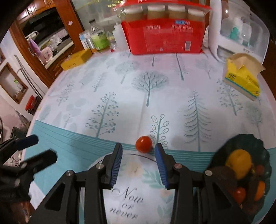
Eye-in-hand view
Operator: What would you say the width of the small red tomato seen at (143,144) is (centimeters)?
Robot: roughly 2.9 cm
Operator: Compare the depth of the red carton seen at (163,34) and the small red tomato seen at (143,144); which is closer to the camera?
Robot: The small red tomato is in front.
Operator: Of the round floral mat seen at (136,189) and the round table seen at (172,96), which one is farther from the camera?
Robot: The round table.
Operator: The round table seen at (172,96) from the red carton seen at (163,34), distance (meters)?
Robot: ~0.219 m
